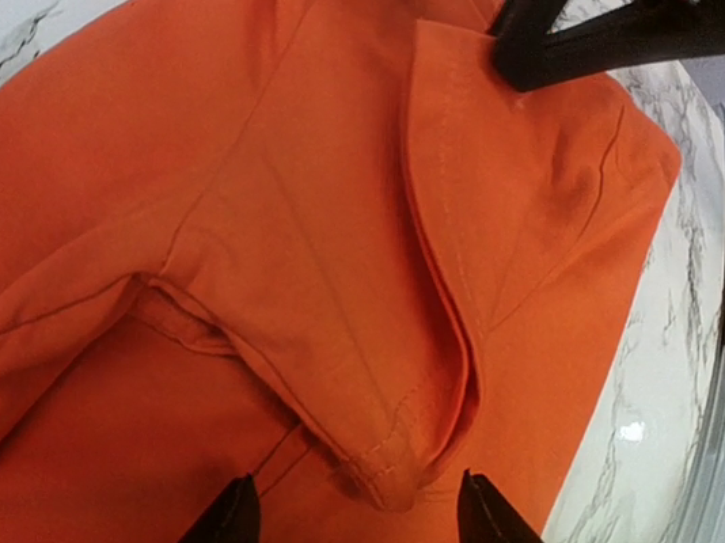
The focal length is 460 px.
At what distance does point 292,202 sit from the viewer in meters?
0.111

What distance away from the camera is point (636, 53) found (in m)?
0.107

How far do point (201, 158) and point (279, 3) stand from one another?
6.4 centimetres

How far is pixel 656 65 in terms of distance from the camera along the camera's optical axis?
0.988 ft

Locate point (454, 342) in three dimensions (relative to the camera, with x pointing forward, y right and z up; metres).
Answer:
(0.124, 0.025, -0.020)

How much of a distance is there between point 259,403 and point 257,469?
17 millimetres

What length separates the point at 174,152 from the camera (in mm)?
113

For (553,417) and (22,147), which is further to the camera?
(553,417)

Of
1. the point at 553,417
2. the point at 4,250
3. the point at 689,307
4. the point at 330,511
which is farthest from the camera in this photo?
the point at 689,307

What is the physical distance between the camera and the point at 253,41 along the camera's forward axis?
0.127 m

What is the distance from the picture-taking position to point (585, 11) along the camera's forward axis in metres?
0.264

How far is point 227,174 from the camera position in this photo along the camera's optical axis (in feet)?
0.352

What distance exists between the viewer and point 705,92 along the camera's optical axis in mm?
369

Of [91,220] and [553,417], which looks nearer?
[91,220]

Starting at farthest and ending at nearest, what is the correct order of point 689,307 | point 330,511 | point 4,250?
point 689,307 > point 330,511 > point 4,250

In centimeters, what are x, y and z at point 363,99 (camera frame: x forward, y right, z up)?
(13.6, 0.0, 5.3)

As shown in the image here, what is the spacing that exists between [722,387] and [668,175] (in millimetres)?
147

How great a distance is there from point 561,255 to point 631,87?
0.190m

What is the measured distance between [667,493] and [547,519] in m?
0.106

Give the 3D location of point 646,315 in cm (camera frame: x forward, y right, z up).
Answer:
(20.1, 14.4, -2.3)

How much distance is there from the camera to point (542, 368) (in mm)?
149

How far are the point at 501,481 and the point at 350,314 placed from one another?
7.9 cm

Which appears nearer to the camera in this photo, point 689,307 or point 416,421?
point 416,421
